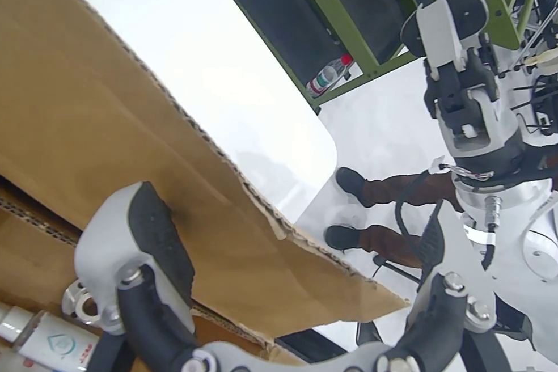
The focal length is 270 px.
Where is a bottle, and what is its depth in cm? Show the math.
Location: (46, 339)
Edges: (21, 354), (41, 311)
Size in the image = sqrt((41 - 21)^2 + (354 - 311)^2) = 47 px
Physical size: about 3.7 cm
Depth = focal length * physical size / size in the image = 270 * 3.7 / 47 = 21.3 cm
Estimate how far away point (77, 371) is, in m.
0.22
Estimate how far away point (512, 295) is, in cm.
28.9
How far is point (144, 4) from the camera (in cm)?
31.2
